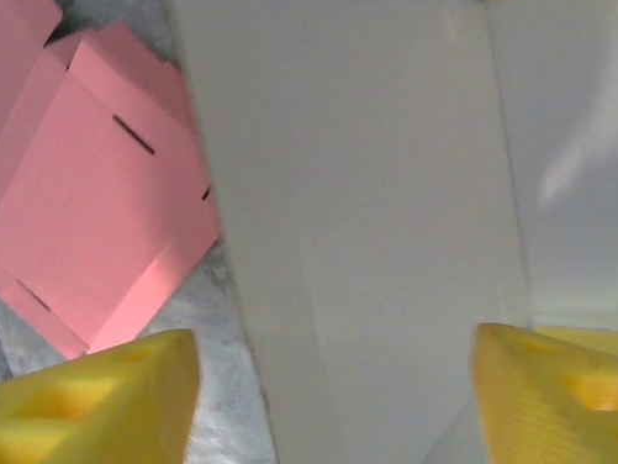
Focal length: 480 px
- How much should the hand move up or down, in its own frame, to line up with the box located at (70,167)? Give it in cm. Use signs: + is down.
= 7.9
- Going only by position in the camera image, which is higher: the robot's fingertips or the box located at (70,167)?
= the box located at (70,167)
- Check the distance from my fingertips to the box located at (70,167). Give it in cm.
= 32.7
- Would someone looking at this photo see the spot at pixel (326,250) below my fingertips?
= no
